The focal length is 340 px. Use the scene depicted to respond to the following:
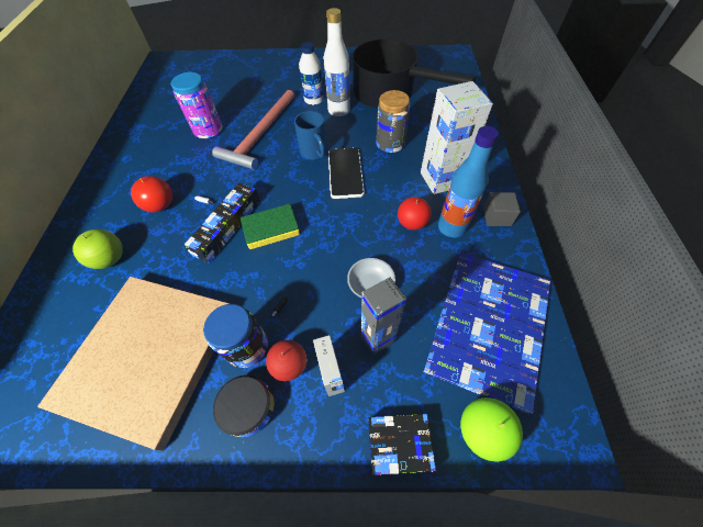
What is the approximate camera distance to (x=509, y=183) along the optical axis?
0.77 meters

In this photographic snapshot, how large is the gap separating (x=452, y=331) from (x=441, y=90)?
1.409 feet

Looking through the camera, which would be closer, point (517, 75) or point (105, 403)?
point (105, 403)

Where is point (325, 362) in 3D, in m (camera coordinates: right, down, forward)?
(-0.037, 0.142, 0.486)

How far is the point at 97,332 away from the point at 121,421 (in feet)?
0.54

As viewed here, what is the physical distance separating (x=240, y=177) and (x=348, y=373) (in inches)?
20.48

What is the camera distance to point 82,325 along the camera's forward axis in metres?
0.61

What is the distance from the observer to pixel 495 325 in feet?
1.93

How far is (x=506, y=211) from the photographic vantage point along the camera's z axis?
66.8 centimetres

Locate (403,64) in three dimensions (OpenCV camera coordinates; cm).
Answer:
(14.7, -56.0, 95.6)

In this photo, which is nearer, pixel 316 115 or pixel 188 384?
pixel 188 384

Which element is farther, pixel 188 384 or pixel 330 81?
pixel 330 81

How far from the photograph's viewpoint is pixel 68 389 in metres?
0.53

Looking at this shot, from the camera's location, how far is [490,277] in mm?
636

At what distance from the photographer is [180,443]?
51.2cm

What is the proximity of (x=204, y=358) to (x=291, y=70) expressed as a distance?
0.88 meters

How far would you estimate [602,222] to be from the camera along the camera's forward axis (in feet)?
2.12
